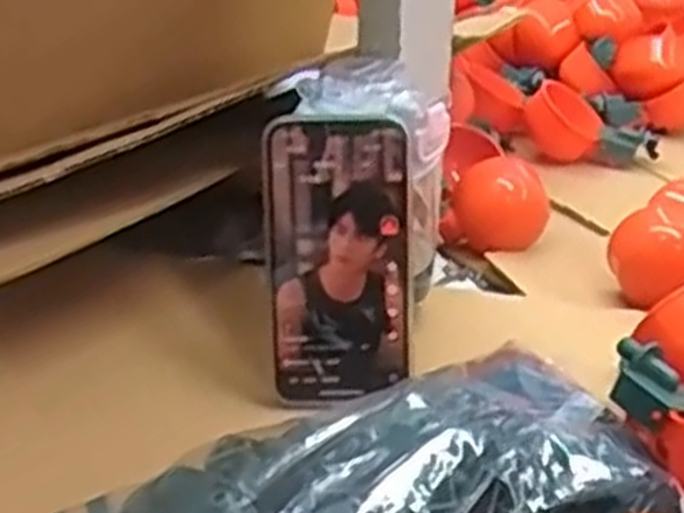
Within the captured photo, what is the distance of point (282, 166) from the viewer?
0.514 m

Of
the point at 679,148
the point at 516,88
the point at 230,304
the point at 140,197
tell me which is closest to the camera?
the point at 140,197

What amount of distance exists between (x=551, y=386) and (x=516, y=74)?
0.526 metres

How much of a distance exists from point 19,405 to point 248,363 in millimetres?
135

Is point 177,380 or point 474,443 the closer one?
point 474,443

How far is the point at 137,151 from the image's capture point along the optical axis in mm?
550

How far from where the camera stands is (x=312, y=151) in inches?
20.36

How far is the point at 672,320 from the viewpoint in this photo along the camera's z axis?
0.469 m

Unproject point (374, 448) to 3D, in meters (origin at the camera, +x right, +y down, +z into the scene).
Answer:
(0.013, 0.076, 0.407)

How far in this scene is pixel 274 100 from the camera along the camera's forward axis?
0.564 metres

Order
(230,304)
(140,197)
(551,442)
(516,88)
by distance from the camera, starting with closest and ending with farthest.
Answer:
1. (551,442)
2. (140,197)
3. (230,304)
4. (516,88)

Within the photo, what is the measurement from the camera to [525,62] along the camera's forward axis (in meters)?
0.931

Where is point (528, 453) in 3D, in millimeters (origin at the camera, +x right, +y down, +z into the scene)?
(72, 76, 400)

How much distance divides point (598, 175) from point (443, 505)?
0.491 meters

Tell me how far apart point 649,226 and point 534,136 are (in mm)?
228

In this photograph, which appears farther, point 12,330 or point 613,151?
point 613,151

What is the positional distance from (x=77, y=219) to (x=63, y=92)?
0.275m

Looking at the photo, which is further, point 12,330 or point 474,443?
point 12,330

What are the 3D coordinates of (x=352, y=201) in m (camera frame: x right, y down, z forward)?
(0.005, -0.027, 0.517)

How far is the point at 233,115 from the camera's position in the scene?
563 mm

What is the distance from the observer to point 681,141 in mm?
824

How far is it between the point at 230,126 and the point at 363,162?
9.5 cm

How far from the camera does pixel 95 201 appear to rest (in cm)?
55.6
